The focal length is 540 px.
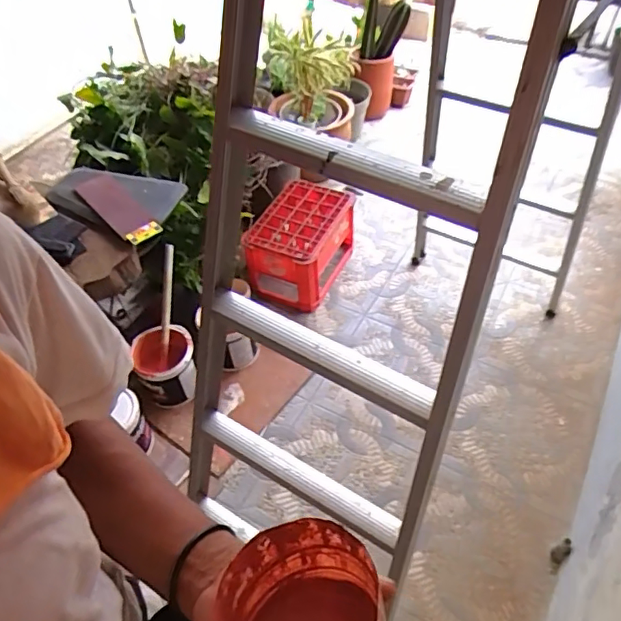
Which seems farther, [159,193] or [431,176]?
[159,193]

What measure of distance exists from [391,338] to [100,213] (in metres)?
0.999

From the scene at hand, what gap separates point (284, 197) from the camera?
1.986m

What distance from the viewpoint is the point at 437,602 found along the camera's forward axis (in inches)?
52.25

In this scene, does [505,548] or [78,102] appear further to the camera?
[78,102]

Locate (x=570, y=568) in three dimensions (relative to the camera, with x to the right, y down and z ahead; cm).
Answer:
(62.7, 62.3, 129.8)

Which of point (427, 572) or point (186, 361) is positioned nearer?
point (427, 572)

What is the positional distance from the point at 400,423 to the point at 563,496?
48.6 cm

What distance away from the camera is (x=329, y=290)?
2.007 m

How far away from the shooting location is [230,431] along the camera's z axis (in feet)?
3.376

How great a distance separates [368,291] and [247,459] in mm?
1106

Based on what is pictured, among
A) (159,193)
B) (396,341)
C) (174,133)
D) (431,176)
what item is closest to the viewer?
(431,176)

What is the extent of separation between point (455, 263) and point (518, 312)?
0.302 m

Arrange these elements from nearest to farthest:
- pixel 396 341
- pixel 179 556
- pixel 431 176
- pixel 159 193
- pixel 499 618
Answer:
pixel 179 556 → pixel 431 176 → pixel 499 618 → pixel 159 193 → pixel 396 341

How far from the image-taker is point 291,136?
66.6cm

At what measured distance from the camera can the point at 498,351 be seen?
1.774 m

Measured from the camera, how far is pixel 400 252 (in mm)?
2091

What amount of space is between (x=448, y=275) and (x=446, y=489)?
801mm

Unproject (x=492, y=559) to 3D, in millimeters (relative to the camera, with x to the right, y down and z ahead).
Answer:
(470, 641, 1387)

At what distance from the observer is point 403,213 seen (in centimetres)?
217.6

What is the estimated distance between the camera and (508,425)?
161.7 cm

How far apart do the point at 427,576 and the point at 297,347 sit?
34.64 inches

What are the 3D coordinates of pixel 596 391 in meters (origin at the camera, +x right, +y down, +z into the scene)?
(0.885, 0.251, 1.667)
